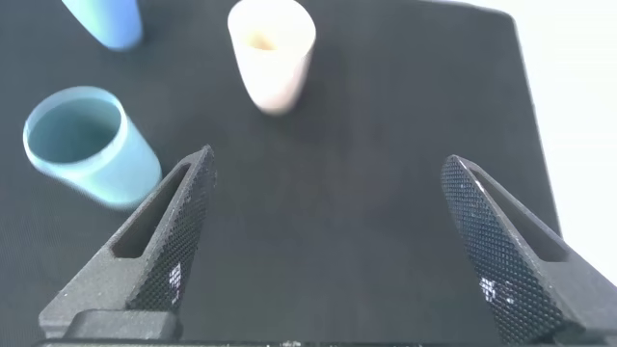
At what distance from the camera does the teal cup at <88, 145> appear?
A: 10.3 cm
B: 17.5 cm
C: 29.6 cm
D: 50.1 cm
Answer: C
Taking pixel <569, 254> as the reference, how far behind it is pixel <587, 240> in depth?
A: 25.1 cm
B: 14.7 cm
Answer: A
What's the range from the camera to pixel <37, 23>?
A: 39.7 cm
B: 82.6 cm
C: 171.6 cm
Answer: A
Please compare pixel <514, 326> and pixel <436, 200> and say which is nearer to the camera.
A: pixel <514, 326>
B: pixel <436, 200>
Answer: A
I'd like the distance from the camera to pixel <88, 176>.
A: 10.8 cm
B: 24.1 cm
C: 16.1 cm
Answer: B
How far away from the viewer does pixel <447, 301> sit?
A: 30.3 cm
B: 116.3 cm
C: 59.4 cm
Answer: A
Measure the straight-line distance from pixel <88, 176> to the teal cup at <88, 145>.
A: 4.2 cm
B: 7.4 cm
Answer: B
